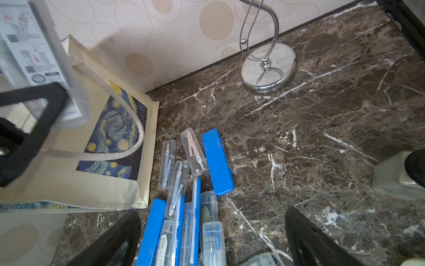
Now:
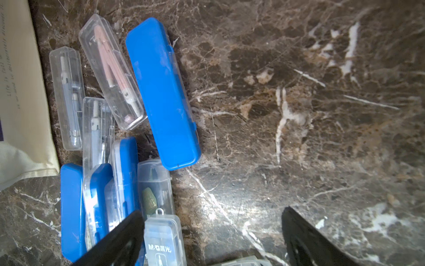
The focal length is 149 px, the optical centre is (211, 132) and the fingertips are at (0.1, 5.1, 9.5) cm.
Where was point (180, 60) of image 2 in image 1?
[224, 143]
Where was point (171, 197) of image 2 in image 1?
[217, 213]
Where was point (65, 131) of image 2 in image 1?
[160, 179]
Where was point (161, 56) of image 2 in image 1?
[217, 142]
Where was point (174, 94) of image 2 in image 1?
[222, 157]
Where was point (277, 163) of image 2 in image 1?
[273, 189]
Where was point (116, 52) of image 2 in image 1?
[195, 141]
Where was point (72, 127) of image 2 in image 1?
[165, 177]
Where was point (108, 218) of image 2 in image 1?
[183, 220]
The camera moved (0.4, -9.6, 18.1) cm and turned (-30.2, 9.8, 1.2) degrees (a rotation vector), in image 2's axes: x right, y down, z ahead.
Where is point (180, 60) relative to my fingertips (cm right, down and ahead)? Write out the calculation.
Match in image 1: (224, 143)
Lens distortion: small
With the camera's turn undone = (224, 143) rotated by (30.2, -9.8, -1.2) degrees = (197, 59)
Disparity in x = 197 - 180 = 17 px
Pixels from centre = 197 - 211 = -14 px
Depth = (focal length * move right - pixels from centre * move ahead) / disparity = (149 * 0.4 - (-14) * 18.1) / 17 = (59.6 - (-253.4)) / 17 = 313 / 17 = 18.4 cm
Right of the camera ≈ -3.8 cm
Down from the camera ≈ -8.3 cm
Offset = (right, down, depth) - fingertips = (-3.8, -8.3, 18.4) - (0.1, 5.1, 9.5) = (-3.9, -13.4, 8.9) cm
Between the fingers? no
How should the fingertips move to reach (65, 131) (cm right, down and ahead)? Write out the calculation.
Match in image 1: (160, 179)
Lens distortion: small
With the camera's turn undone = (160, 179) rotated by (30.2, -9.8, -1.2) degrees = (131, 100)
Disparity in x = 131 - 65 = 66 px
Pixels from centre = 131 - 211 = -80 px
Depth = (focal length * move right - pixels from centre * move ahead) / disparity = (149 * 0.4 - (-80) * 18.1) / 66 = (59.6 - (-1448)) / 66 = 1507.6 / 66 = 22.8 cm
Right of the camera ≈ -22.5 cm
Down from the camera ≈ -0.1 cm
Offset = (right, down, depth) - fingertips = (-22.5, -0.1, 22.8) - (0.1, 5.1, 9.5) = (-22.6, -5.2, 13.3) cm
Between the fingers? no
